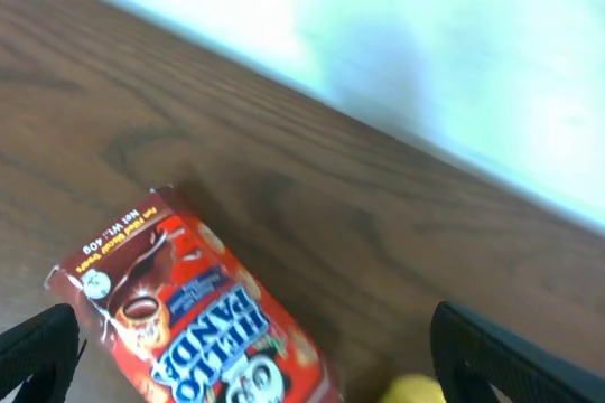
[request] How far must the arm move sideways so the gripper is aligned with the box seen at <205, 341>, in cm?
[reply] 2.0 left
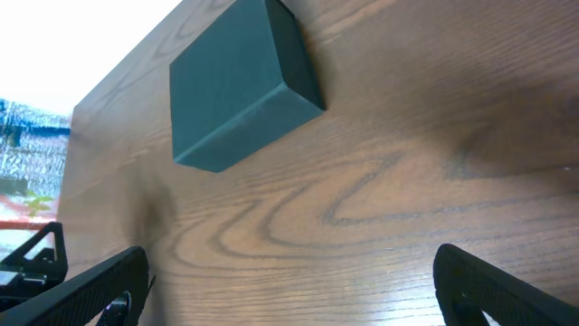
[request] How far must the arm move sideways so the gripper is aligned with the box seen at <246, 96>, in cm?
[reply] 4.8 left
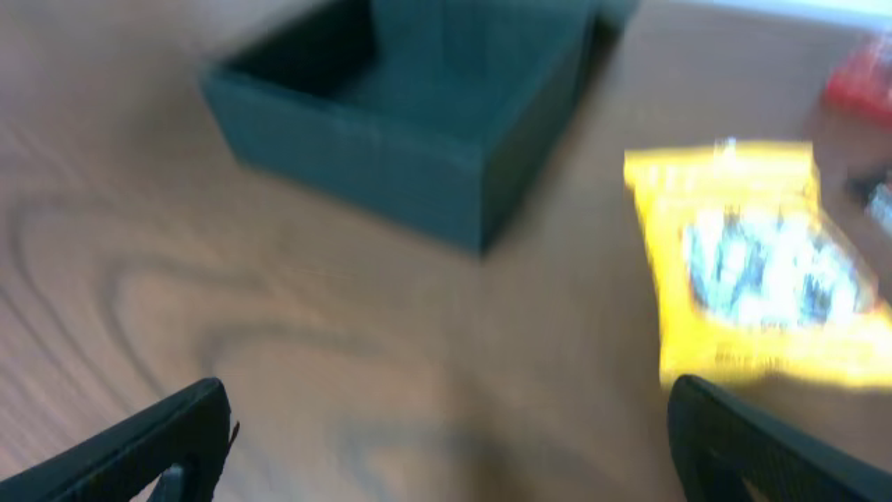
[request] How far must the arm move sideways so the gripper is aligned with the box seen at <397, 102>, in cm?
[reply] 4.0 left
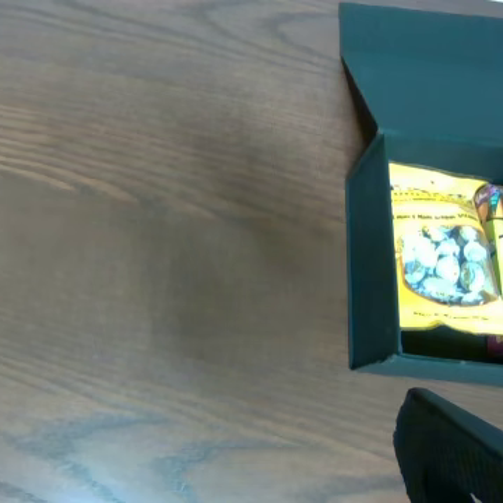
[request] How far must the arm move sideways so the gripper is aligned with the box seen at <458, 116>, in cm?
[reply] 24.1 right
